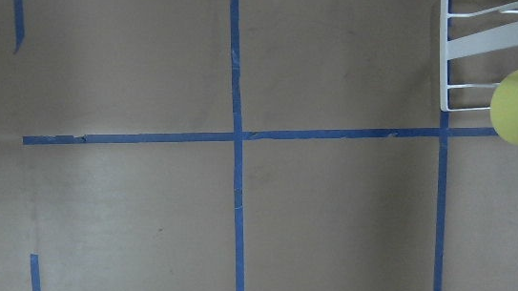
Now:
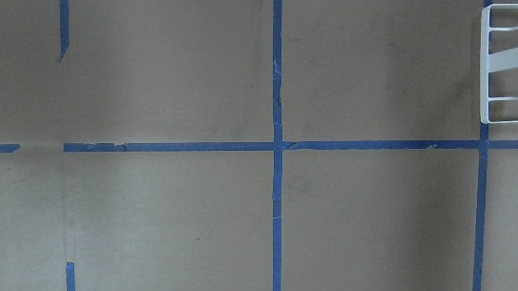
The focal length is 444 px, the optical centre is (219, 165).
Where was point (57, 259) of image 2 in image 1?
[21, 252]
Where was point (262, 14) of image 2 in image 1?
[219, 3]
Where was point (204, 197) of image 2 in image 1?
[165, 188]
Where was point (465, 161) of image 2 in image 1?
[425, 149]
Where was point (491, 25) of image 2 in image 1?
[450, 11]
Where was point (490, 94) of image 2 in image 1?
[450, 82]
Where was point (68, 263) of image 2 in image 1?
[31, 256]
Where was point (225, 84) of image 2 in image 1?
[183, 74]
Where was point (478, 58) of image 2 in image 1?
[437, 45]
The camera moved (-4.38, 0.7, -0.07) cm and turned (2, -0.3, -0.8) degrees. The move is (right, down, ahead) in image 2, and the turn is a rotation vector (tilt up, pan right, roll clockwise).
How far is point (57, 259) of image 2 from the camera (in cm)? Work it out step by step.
Match in image 1: (21, 252)
Lens distortion: small
Without the rotation = (21, 252) rotated by (-2, 0.3, 0.8) degrees = (21, 265)
Shift in x = 21 - 57 = -36 px
Pixels from centre = 21 - 219 = -198 px
Depth = (focal length * move right - pixels from centre * move ahead) / shift = (444 * (-4.38) - (-198) * (-0.07)) / (-36) = (-1944.72 - 13.86) / (-36) = -1958.58 / (-36) = 54.4 cm
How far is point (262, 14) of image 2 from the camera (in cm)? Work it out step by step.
Match in image 1: (219, 3)
Lens distortion: small
Without the rotation = (219, 3) rotated by (-2, 0.3, 0.8) degrees = (223, 20)
Shift in x = 223 - 262 = -39 px
Pixels from centre = 223 - 219 = 4 px
Depth = (focal length * move right - pixels from centre * move ahead) / shift = (444 * (-4.38) - 4 * (-0.07)) / (-39) = (-1944.72 - (-0.28)) / (-39) = -1944.44 / (-39) = 49.9 cm
